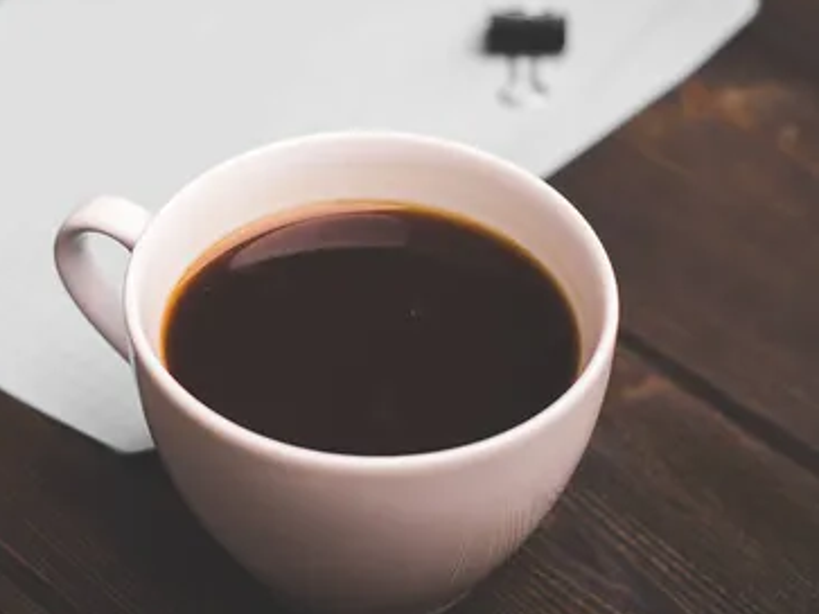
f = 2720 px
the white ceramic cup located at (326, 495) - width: 9.5 centimetres
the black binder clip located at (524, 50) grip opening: 1.9 centimetres
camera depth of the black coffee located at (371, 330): 54.8 centimetres
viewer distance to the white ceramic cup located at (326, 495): 51.1 centimetres
